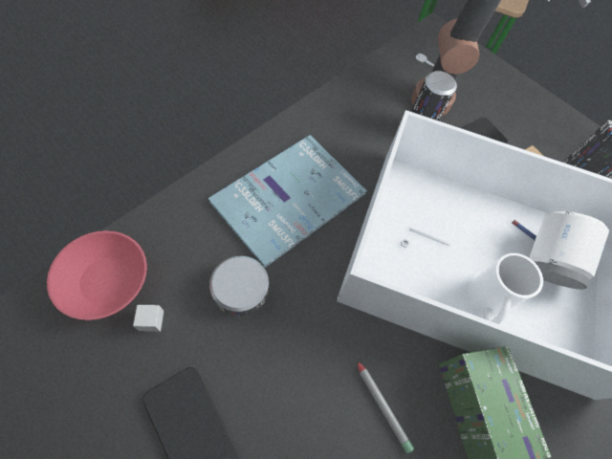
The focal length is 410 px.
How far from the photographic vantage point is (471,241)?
0.698 metres

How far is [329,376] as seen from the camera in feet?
1.915

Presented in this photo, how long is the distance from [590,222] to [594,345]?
0.635ft

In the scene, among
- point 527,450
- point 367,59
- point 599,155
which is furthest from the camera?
point 367,59

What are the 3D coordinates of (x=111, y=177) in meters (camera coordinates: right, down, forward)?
(-0.837, -0.224, 1.772)

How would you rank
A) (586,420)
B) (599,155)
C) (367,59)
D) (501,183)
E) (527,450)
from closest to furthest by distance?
(527,450) < (586,420) < (599,155) < (501,183) < (367,59)

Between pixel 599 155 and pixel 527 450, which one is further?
pixel 599 155

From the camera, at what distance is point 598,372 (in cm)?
51.5

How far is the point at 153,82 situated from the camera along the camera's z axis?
203.1cm

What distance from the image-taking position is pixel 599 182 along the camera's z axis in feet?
2.095

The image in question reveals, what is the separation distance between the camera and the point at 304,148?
2.447ft

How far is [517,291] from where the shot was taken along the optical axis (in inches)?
24.67

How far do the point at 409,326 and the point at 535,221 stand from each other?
31.8 cm

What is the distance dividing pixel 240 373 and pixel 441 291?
0.332 m

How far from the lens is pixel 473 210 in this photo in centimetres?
72.6

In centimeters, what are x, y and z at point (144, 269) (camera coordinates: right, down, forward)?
(-23.3, 5.7, 59.6)

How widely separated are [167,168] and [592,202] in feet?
5.198

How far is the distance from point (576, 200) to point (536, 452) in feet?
1.352

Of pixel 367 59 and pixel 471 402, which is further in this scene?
pixel 367 59

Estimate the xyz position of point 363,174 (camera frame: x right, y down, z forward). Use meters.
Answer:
(0.105, -0.099, 0.745)

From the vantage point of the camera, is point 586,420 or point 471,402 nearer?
point 471,402

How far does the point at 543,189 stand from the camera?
69.3 cm

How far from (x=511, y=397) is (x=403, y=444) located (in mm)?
151
